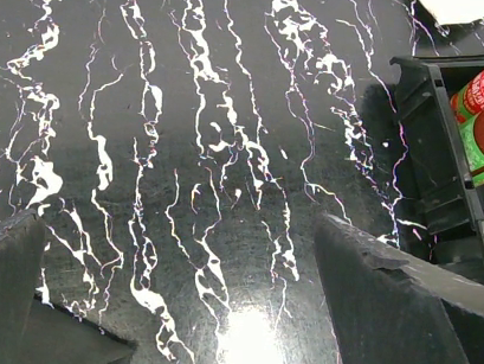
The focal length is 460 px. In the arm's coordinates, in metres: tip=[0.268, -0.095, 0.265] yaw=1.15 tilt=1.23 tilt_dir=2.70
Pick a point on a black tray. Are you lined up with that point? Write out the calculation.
Black tray: pixel (482, 225)
Going straight down, the gripper lands at: (164, 295)
Error right in the picture ≈ 0.230 m
Error up in the picture ≈ 0.044 m
Picture right, in the arm's axes = (cos(yaw), sin(yaw)) = (cos(1.15), sin(1.15)) = (0.408, 0.913)
Picture up, in the arm's axes = (-sin(yaw), cos(yaw)) = (-0.913, 0.408)
Move = error right * picture right + error up * picture up = 0.230 * (0.408, 0.913) + 0.044 * (-0.913, 0.408) = (0.054, 0.228) m
New position = tip + move = (0.268, -0.095) + (0.054, 0.228) = (0.322, 0.133) m
Distance to move = sqrt(0.054^2 + 0.228^2) = 0.234 m
Lined up (within 0.02 m)? 0.234 >= 0.02, so no
